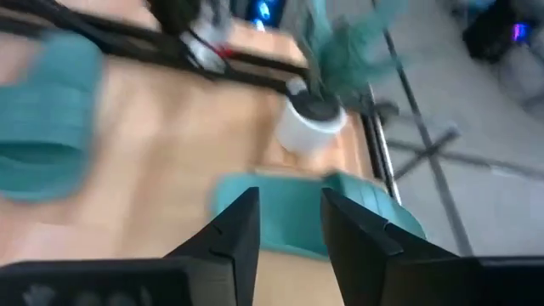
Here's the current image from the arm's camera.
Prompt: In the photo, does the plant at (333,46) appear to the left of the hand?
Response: No.

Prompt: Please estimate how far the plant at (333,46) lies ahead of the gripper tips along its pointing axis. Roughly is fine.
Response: 0.24 m.

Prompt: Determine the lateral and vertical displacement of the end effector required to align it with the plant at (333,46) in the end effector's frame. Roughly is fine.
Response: 0.06 m right, then 0.06 m up.

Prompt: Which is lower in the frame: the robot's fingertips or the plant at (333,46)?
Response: The robot's fingertips.

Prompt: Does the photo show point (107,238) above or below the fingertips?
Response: Below.

